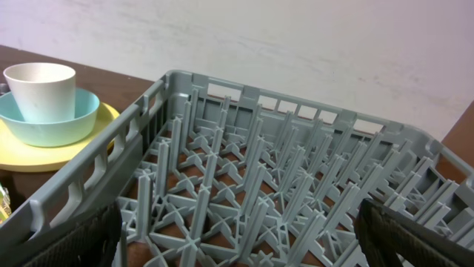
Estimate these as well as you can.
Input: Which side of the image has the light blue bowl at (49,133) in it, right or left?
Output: Left.
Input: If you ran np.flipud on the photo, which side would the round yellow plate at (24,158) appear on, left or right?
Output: Left.
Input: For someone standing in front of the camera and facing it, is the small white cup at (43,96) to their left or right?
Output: Right.
